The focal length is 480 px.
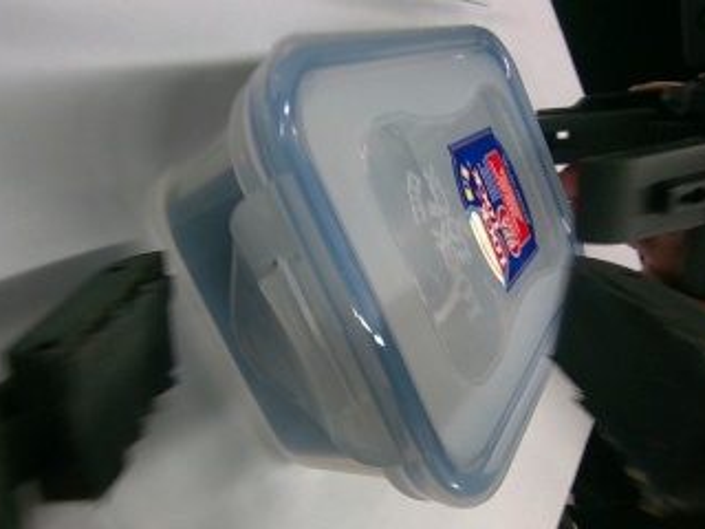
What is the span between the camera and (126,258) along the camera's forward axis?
9.2 cm

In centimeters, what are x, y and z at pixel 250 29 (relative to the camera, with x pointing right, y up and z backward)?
(-3.2, 7.2, -14.5)

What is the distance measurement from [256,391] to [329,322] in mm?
42

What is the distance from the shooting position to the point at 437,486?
8.2 centimetres

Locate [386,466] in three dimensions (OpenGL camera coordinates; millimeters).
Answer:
(6, -34, -82)

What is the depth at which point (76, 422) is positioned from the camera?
5.7 cm

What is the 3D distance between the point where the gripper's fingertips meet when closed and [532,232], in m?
0.06

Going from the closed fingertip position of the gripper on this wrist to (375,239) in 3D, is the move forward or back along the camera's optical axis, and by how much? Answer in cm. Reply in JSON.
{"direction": "back", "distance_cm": 3.1}

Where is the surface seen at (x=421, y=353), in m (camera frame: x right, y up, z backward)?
(0.012, -0.016, -0.085)

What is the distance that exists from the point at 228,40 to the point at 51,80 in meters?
0.06

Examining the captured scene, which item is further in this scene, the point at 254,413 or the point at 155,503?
the point at 254,413

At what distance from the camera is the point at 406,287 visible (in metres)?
0.09

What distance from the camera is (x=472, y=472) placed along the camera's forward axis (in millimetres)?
89

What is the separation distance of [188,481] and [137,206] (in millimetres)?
61

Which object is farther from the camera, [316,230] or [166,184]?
[166,184]

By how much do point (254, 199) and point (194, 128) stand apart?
59 millimetres

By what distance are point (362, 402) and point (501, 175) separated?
7.7cm

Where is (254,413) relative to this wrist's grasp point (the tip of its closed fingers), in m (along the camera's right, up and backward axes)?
(-0.026, -0.029, -0.002)

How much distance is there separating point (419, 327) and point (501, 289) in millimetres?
36

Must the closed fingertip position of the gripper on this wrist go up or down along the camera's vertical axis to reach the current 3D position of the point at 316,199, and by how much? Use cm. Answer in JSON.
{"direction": "up", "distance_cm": 1.8}

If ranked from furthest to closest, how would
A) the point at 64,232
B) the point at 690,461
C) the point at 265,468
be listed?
1. the point at 265,468
2. the point at 64,232
3. the point at 690,461

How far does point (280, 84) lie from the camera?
7.4 centimetres

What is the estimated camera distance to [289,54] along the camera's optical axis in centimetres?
7.8

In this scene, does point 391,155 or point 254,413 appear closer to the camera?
point 391,155

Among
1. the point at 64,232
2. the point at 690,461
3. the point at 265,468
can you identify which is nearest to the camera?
the point at 690,461

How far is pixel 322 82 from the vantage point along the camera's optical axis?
3.25 inches

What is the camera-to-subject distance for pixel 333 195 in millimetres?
77
